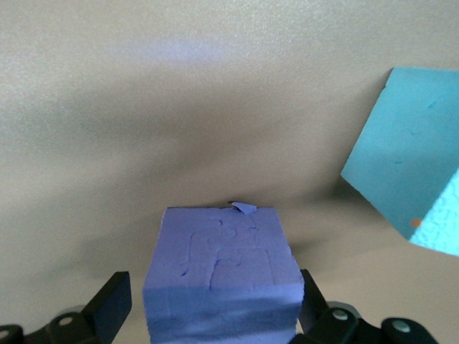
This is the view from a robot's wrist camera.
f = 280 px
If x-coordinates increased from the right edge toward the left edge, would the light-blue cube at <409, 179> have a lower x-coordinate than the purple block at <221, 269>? yes
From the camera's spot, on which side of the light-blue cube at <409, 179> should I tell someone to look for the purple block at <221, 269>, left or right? left
